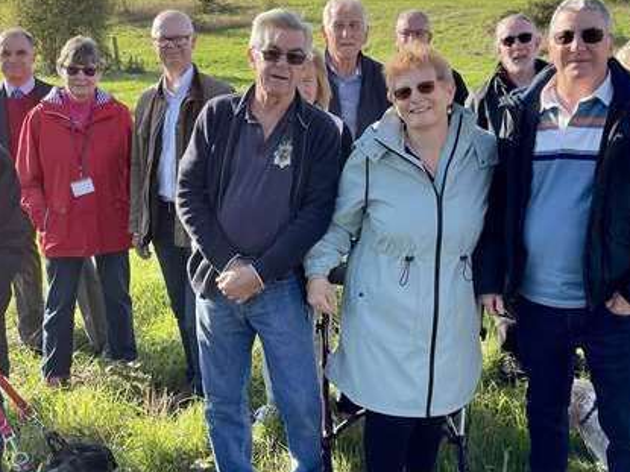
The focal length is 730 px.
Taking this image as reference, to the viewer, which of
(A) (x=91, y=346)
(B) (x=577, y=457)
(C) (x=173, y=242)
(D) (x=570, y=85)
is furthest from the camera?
(A) (x=91, y=346)

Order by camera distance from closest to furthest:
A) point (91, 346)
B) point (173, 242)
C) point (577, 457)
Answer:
point (577, 457)
point (173, 242)
point (91, 346)

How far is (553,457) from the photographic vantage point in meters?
3.39

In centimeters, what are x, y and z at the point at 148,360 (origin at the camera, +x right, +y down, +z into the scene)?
(-119, 89, 526)

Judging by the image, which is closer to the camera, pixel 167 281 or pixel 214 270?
pixel 214 270

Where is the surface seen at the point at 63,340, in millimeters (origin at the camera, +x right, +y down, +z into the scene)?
(-1650, 684, 4834)

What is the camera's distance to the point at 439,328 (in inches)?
118

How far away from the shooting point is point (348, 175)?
303 centimetres

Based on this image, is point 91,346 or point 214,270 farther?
point 91,346

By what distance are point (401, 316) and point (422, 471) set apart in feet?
3.11

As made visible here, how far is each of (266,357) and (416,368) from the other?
73 centimetres

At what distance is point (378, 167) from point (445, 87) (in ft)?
1.36

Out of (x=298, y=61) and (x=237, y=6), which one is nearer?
(x=298, y=61)

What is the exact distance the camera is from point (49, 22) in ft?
102

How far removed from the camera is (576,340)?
10.3 feet

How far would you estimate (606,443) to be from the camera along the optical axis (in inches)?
146

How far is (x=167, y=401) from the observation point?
4462 millimetres

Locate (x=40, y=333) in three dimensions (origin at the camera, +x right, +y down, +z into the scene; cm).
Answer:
(-212, 75, 569)

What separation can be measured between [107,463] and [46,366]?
185 cm

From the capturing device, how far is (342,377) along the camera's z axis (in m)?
3.18

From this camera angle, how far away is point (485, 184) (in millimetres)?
3008

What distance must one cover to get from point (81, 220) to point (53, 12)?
29.6 m

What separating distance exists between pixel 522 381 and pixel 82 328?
139 inches
